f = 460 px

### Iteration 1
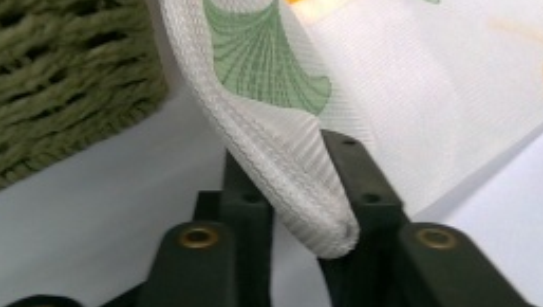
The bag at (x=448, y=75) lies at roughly 16.8 cm from the camera.
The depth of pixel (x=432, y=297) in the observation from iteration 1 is 6.2 cm.
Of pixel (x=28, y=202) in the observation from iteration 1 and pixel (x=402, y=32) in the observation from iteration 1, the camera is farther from pixel (x=402, y=32) in the observation from iteration 1.

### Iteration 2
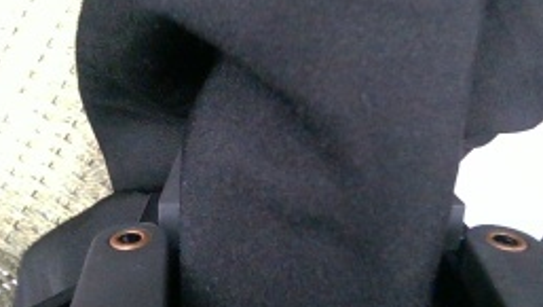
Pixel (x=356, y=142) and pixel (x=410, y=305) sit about 2.7 cm from each other.
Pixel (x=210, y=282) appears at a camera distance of 7.3 cm.
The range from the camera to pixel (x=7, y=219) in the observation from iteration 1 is 13.6 cm.
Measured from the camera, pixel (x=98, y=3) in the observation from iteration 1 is 9.5 cm away.

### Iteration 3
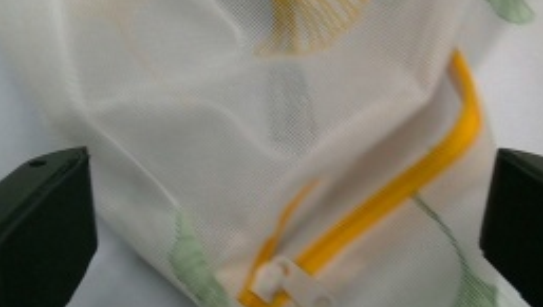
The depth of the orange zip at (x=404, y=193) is 12.7 cm.
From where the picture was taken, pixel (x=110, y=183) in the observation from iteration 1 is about 14.4 cm away.
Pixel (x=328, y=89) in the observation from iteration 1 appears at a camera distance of 15.4 cm.
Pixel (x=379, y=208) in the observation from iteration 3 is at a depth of 12.4 cm.
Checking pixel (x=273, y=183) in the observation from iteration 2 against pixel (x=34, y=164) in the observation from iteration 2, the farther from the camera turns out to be pixel (x=34, y=164) in the observation from iteration 2.
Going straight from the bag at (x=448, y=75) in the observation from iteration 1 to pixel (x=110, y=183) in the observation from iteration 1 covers 12.4 cm.
